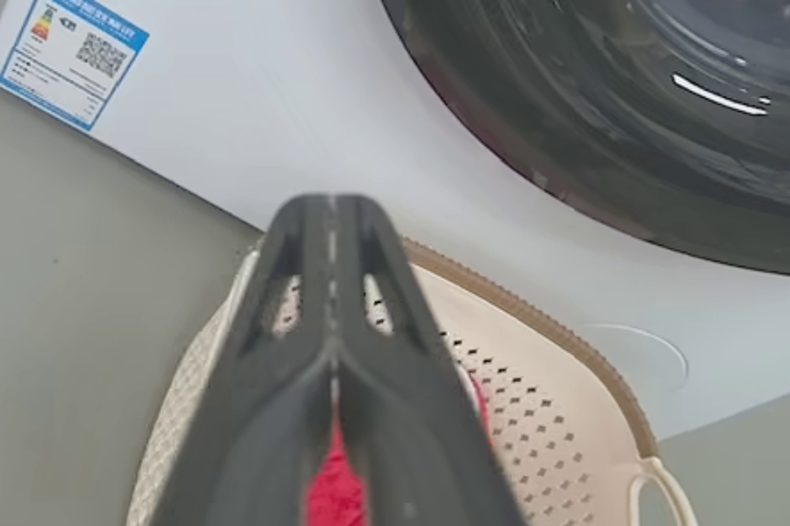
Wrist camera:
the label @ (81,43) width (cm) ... 7.2
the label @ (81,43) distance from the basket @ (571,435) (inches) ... 16.4
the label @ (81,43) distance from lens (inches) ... 22.2
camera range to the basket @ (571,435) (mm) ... 590
